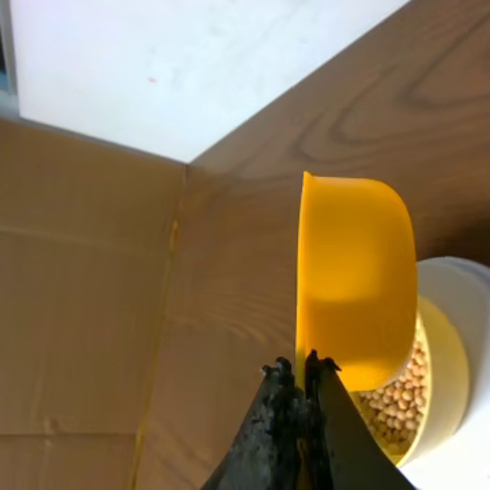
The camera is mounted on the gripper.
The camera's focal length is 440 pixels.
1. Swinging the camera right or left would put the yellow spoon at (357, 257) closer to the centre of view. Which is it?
Right
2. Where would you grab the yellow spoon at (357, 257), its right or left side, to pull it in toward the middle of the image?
Left
